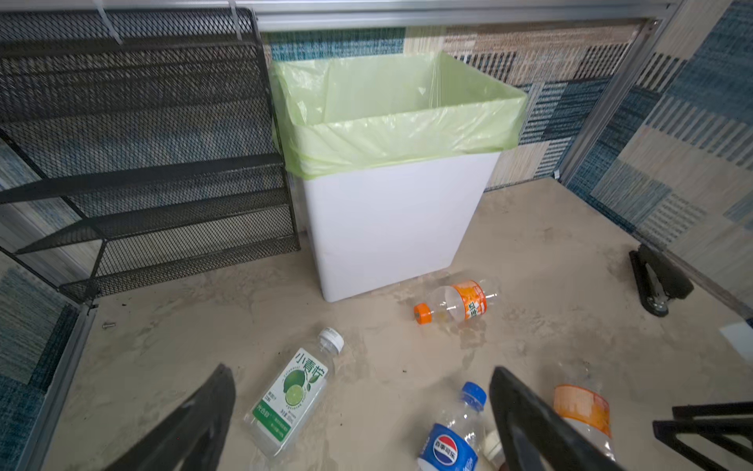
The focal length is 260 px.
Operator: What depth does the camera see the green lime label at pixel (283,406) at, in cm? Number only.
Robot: 33.6
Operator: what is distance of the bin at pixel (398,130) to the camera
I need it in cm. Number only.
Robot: 27.9
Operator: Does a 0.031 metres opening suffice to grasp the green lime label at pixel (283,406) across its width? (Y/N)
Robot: N
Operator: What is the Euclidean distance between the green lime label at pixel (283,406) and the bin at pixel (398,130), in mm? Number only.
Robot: 345
